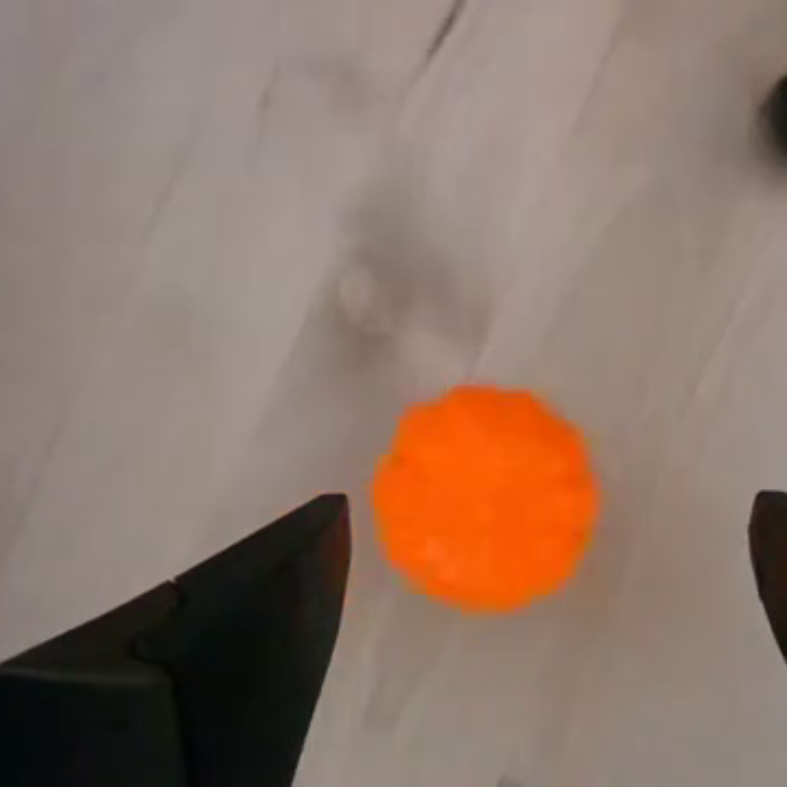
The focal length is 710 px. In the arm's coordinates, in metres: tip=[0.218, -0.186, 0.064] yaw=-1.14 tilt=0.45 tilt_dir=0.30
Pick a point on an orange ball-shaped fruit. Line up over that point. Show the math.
Orange ball-shaped fruit: pixel (484, 492)
Spot straight below the gripper: (503, 509)
Gap right in the picture ≈ -0.004 m
Gap up in the picture ≈ 0.003 m
Picture right, in the arm's axes = (cos(yaw), sin(yaw)) = (cos(-1.14), sin(-1.14)) = (0.418, -0.909)
Picture up, in the arm's axes = (-sin(yaw), cos(yaw)) = (0.909, 0.418)
Move = gap right · picture right + gap up · picture up = -0.004 · (0.418, -0.909) + 0.003 · (0.909, 0.418) = (0.001, 0.005) m
New position = tip + move = (0.218, -0.186) + (0.001, 0.005) = (0.219, -0.181) m
Distance to move = √(0.001² + 0.005²) = 0.005 m
Already lined up (within 0.02 m)? 0.005 < 0.02, so yes
